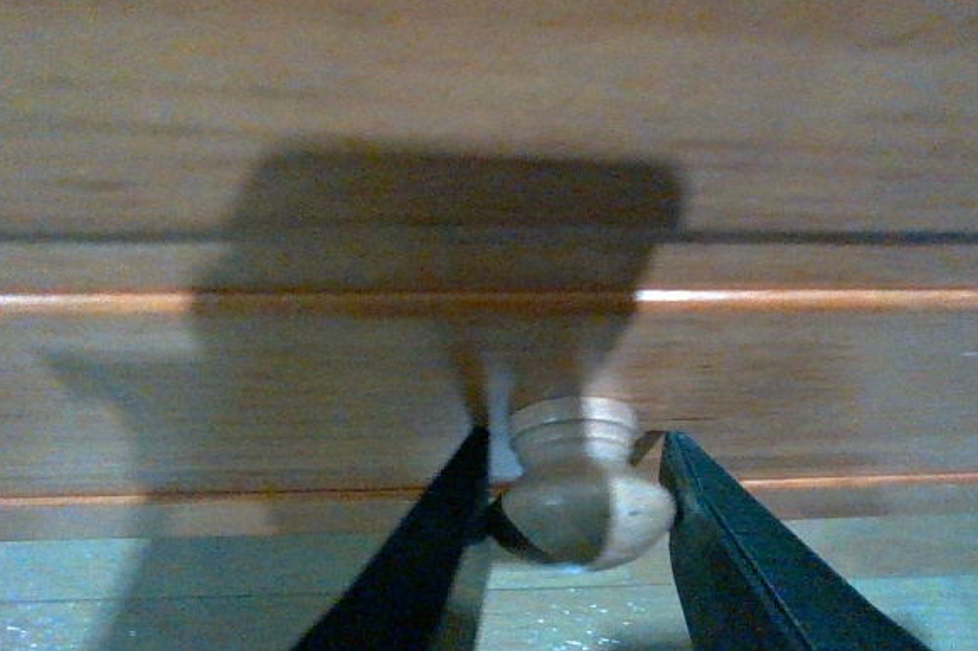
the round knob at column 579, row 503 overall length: 2 centimeters
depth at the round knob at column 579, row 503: 8 centimeters
